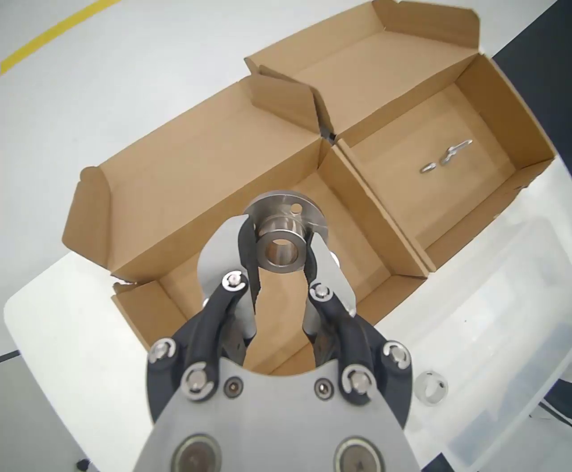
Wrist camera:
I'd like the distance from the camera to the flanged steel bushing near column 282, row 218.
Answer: 12 cm
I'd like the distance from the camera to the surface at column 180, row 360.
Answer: 7 cm
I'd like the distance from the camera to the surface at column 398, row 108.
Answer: 32 cm
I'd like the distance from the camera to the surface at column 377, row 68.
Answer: 33 cm
